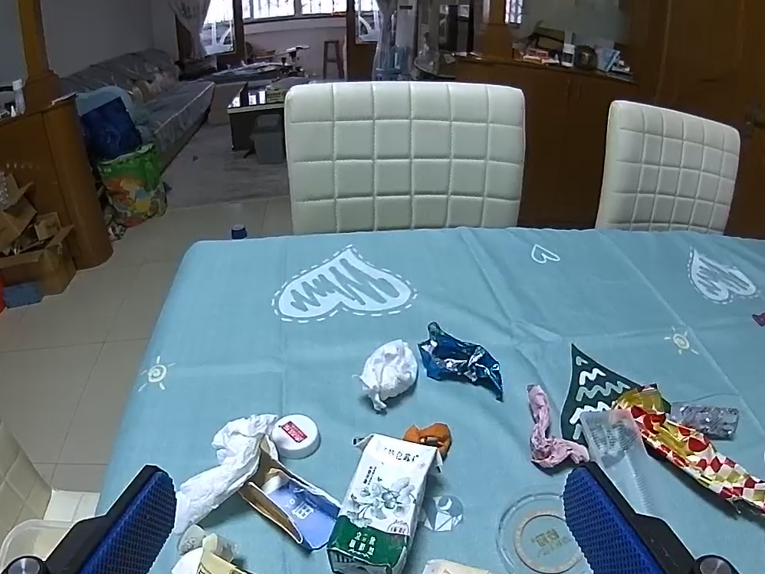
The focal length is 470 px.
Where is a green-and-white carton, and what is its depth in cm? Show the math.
Pixel: (382, 510)
Edges: (344, 496), (418, 519)
Apparent span = √((418 - 344)² + (519 - 496)²) = 77 px
Physical span ≈ 5.2 cm
Depth = focal length × physical span / apparent span = 470 × 5.2 / 77 = 31.7 cm
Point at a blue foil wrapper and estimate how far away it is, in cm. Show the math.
Pixel: (463, 362)
Edges: (418, 342), (503, 386)
Apparent span = √((503 - 418)² + (386 - 342)²) = 96 px
Physical span ≈ 9.1 cm
Depth = focal length × physical span / apparent span = 470 × 9.1 / 96 = 44.6 cm
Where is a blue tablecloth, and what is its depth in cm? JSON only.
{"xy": [524, 280], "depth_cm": 57.9}
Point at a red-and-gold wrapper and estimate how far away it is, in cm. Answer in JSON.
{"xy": [704, 460], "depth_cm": 34.9}
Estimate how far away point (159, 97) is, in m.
3.698
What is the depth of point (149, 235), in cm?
231.5
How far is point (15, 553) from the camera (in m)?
0.426
